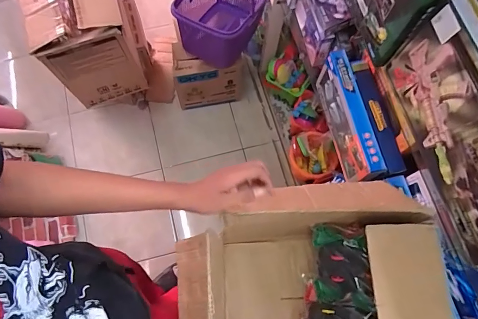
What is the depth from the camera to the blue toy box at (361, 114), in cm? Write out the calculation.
Opposite edges: (334, 49), (377, 178)
Actual span across the line of sight: about 38.7 cm
Span in the image = sqrt((377 - 334)^2 + (178 - 49)^2) = 136 px
Focal length: about 340 px
Depth = focal length * actual span / span in the image = 340 * 38.7 / 136 = 96.8 cm
